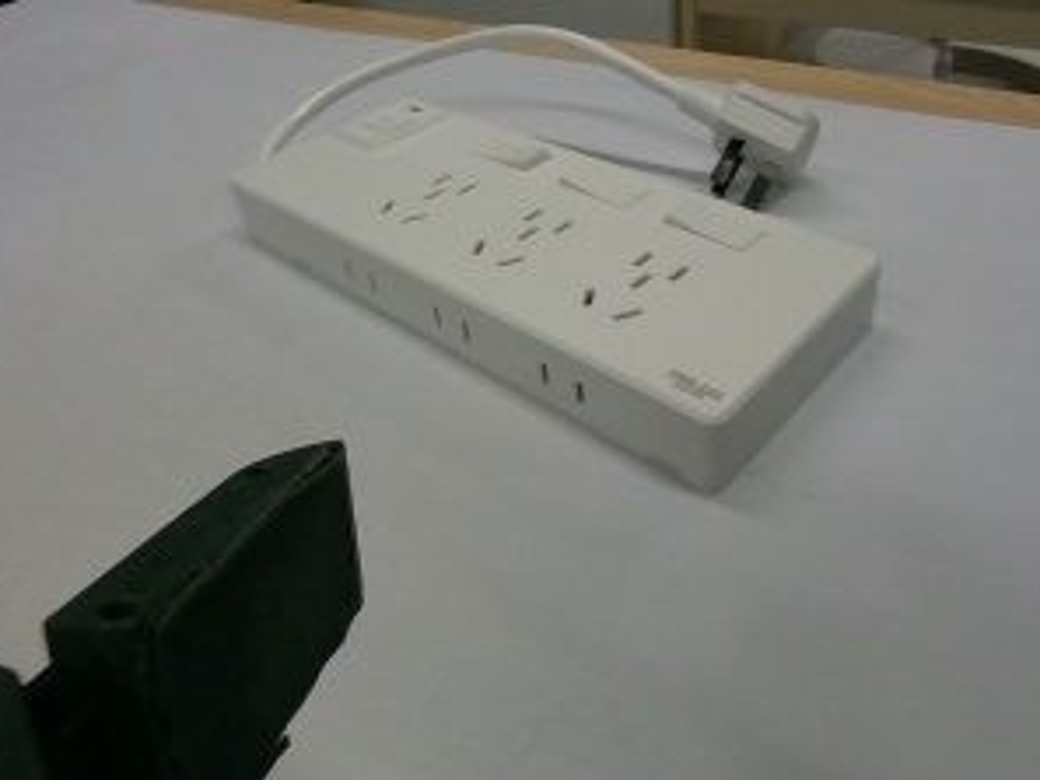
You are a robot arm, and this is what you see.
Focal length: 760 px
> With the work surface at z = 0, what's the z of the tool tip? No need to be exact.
6 cm
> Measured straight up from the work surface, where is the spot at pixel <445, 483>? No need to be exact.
0 cm
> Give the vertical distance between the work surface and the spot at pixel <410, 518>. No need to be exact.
0 cm
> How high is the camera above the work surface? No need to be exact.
14 cm
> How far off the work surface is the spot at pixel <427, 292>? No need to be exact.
2 cm
